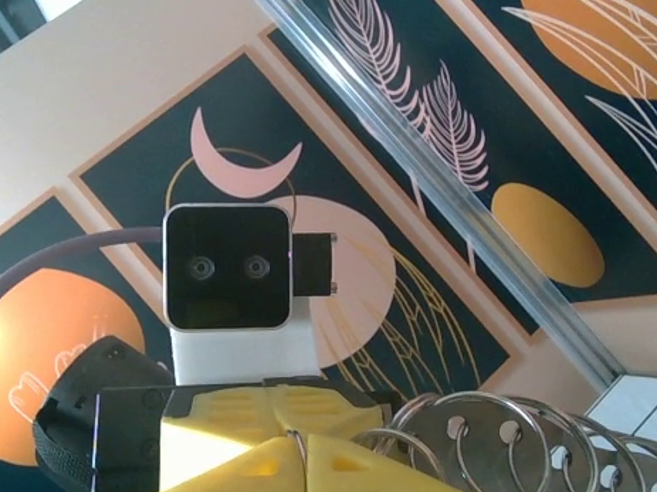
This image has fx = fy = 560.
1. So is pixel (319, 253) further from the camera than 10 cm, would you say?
Yes.
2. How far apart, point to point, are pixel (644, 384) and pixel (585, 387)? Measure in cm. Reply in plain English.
~11.8 cm
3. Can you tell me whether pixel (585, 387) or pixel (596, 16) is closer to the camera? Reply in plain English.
The nearer one is pixel (596, 16).
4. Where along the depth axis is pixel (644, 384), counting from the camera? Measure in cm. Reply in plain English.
I'd say 75.1 cm.
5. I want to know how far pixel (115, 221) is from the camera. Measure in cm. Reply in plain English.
Close to 76.6 cm.
